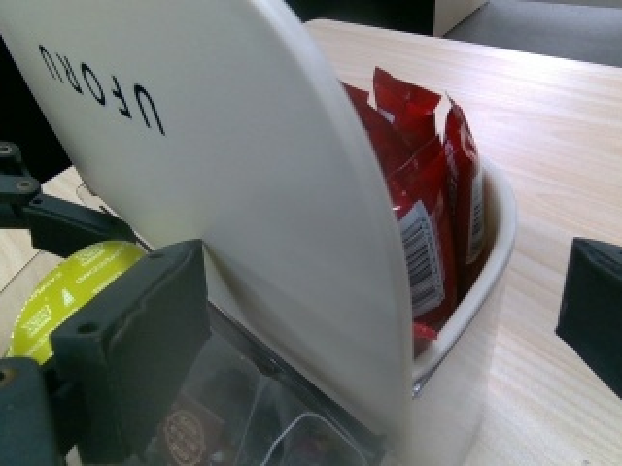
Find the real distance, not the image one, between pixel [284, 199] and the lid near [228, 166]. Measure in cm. 1.3 cm.
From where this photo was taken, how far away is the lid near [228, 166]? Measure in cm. 7.0 cm.
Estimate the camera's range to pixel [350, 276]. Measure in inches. 2.8 in.
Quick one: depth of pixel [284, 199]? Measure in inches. 2.5 in.
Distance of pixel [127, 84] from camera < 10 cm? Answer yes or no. Yes.
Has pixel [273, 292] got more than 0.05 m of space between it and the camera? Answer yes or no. Yes.
